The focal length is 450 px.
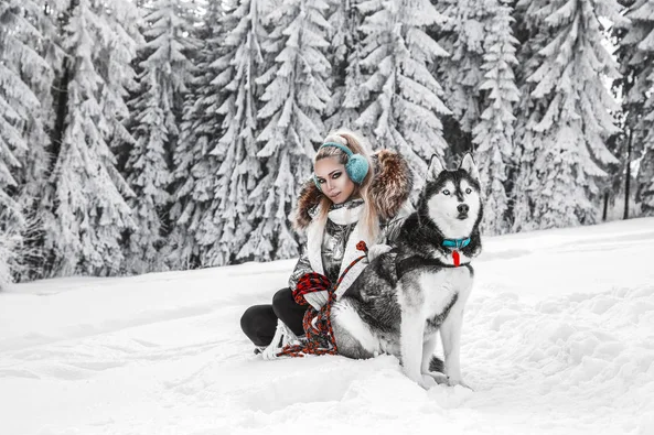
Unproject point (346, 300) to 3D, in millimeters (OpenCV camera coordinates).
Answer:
(133, 556, 3014)

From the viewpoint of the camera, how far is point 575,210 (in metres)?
14.9

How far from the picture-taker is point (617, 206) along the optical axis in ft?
70.5

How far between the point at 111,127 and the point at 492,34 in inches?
522

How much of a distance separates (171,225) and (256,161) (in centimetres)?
563

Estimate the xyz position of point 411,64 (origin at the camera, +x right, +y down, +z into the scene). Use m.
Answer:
(2.67, -4.81, 14.08)

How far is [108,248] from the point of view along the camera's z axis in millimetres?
15213

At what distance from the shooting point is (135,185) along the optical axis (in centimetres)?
1816

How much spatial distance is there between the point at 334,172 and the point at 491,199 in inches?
526

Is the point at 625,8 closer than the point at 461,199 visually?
No

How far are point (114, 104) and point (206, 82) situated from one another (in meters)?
4.58

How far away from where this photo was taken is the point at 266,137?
48.3 ft

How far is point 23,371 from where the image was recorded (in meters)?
3.38

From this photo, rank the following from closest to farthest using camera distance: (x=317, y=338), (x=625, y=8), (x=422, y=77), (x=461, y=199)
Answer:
(x=461, y=199)
(x=317, y=338)
(x=422, y=77)
(x=625, y=8)

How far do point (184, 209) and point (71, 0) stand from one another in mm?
7930

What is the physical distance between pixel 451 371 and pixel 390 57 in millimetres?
12677

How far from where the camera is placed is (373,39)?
14702 millimetres

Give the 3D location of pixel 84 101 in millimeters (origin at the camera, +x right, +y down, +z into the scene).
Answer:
(-7470, -3564, 13825)

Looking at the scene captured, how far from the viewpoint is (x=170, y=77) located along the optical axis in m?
18.5

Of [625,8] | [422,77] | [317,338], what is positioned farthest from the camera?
[625,8]

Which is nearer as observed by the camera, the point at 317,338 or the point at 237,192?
the point at 317,338

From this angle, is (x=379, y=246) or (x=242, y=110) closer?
(x=379, y=246)

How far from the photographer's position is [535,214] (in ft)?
49.9
